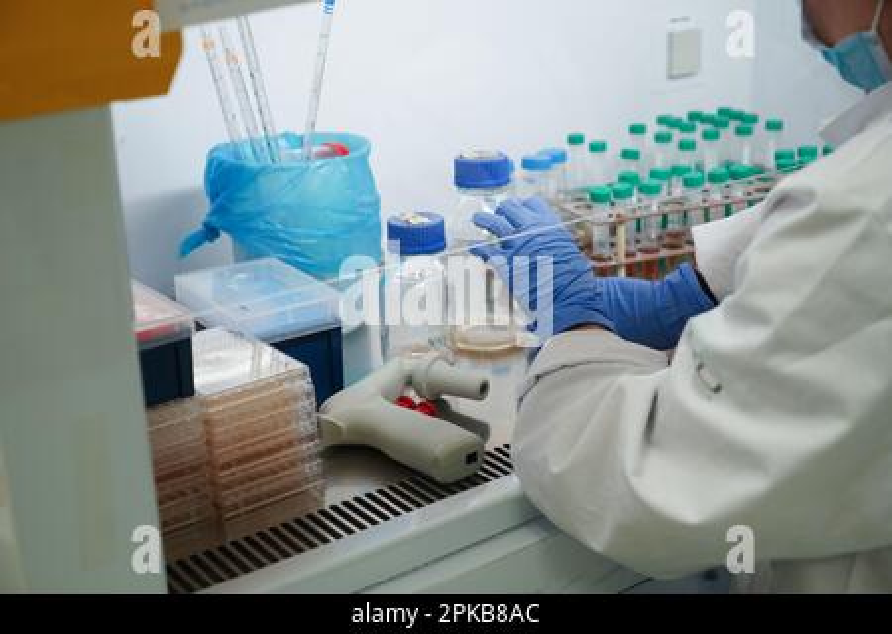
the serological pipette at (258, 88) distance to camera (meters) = 1.681
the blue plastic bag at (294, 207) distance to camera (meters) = 1.580
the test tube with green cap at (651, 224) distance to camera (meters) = 1.713
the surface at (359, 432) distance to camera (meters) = 1.375
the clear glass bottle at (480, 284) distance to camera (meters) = 1.553
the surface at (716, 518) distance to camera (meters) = 1.184
